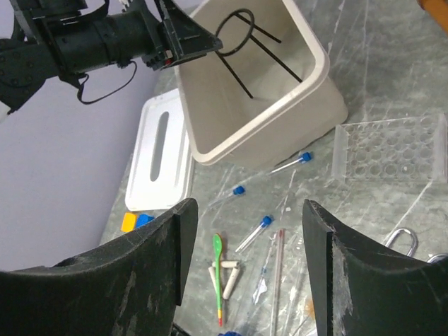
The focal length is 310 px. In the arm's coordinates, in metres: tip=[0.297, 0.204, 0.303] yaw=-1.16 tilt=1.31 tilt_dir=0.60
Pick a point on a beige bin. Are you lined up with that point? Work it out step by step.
Beige bin: pixel (248, 132)
Spot straight below the gripper: (395, 257)
Gap right in the image: about -0.114 m
Gap up in the image: about 0.139 m
Image right, in the arm's axes = (cos(yaw), sin(yaw)) = (cos(-1.16), sin(-1.16)) = (0.399, -0.917)
Image up, in the arm's axes = (-sin(yaw), cos(yaw)) = (0.917, 0.399)
Move = gap right * image right + gap up * image up = -0.114 * (0.399, -0.917) + 0.139 * (0.917, 0.399) = (0.082, 0.160) m
Goal = tip + move = (0.297, 0.204) + (0.082, 0.160) = (0.379, 0.364) m
Length of the move = sqrt(0.082^2 + 0.160^2) = 0.180 m
Lined up (within 0.02 m)? 0.180 >= 0.02, so no
